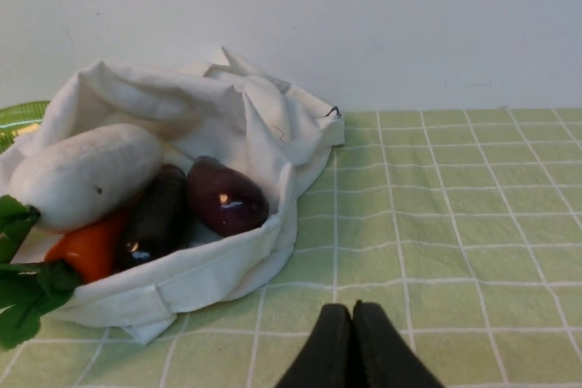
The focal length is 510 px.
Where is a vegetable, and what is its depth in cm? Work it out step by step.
Pixel: (228, 204)
Edge pixels: (187, 180), (263, 222)
Span in the image = √((263 - 187)² + (222 - 180)²) = 87 px
Real span ≈ 5.8 cm
Distance = focal length × real span / span in the image = 510 × 5.8 / 87 = 34.0 cm
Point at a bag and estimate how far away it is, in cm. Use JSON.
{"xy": [231, 114], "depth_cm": 40.5}
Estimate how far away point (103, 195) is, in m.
0.336
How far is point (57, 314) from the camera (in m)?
0.307
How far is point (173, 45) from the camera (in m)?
0.558
